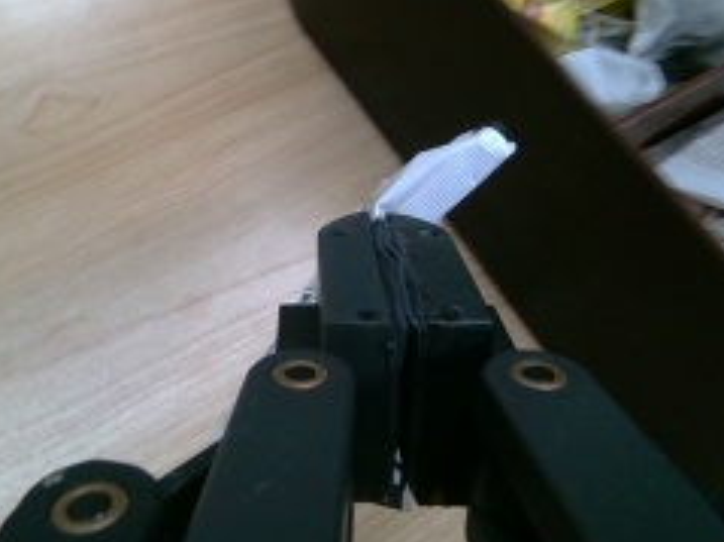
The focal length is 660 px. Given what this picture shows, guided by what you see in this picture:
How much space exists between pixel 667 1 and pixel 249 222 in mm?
126

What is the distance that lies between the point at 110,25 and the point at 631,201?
14.5 centimetres

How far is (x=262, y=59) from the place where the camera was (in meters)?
0.19

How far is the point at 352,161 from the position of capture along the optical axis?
18.5cm

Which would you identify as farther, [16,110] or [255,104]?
[255,104]

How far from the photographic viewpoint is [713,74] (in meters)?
0.17

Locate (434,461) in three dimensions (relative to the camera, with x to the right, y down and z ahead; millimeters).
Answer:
(9, 24, 84)

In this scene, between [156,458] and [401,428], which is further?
[156,458]

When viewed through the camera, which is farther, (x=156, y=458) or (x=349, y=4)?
(x=349, y=4)

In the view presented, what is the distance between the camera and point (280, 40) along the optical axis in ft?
0.64

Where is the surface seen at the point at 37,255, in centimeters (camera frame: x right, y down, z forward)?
(-7.5, -0.3, 14.7)

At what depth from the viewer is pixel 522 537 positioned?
73 mm

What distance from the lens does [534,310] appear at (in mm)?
171

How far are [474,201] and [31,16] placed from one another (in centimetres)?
13.2

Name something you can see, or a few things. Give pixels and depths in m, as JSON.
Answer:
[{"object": "tray wall", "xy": [525, 192], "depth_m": 0.155}, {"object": "white packet", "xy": [446, 174], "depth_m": 0.110}]

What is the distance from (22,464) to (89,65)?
0.10 meters

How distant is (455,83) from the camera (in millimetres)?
157

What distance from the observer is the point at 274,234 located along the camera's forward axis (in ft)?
0.55
